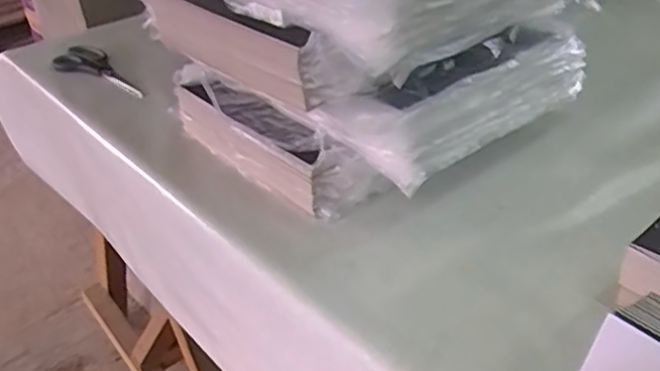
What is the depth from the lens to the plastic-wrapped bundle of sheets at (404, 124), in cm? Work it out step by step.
Opposite edges: (182, 124), (583, 85)
Physical size across the line of sight: about 46.8 cm
Size in pixels = sqrt((583 - 182)^2 + (124 - 85)^2) = 403 px
Focal length: about 640 px
Distance from the camera = focal length * physical size / size in pixels = 640 * 46.8 / 403 = 74.3 cm
